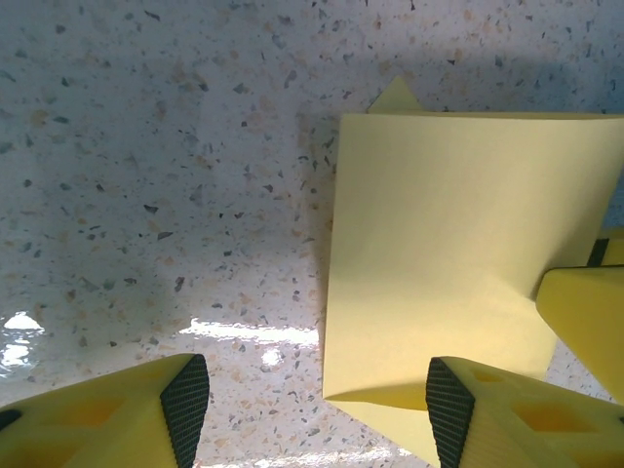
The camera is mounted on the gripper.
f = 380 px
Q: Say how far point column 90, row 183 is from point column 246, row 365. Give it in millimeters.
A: 68
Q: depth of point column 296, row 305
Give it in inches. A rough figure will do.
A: 5
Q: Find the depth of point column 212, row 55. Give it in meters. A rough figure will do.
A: 0.09
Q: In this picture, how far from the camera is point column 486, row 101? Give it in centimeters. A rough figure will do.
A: 13
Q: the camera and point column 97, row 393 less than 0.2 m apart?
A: yes
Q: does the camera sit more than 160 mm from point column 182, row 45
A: no
